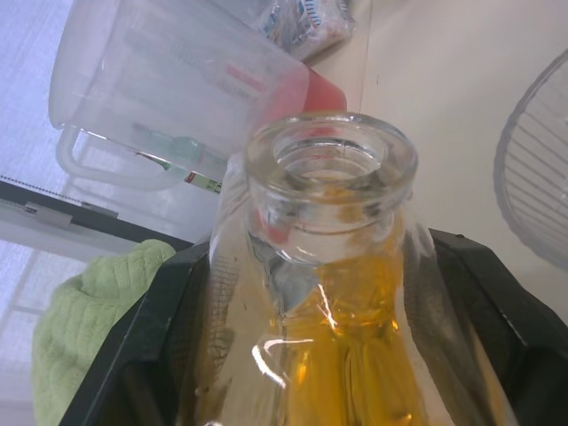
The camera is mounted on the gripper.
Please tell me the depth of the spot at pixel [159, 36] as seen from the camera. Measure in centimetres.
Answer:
About 28.5 centimetres.
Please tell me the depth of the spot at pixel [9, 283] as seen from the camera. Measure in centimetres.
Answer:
About 57.6 centimetres.
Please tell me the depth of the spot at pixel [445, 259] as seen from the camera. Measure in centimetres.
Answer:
About 7.7 centimetres.
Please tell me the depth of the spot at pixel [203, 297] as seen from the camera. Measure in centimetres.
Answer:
About 7.5 centimetres.
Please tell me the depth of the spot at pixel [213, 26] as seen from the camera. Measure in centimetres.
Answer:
About 31.3 centimetres.
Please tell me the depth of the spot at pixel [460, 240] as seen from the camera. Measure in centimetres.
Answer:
About 8.0 centimetres.
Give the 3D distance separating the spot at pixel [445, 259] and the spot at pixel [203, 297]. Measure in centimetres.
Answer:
About 5.4 centimetres.
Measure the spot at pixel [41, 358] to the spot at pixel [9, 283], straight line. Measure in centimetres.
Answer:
About 44.9 centimetres.
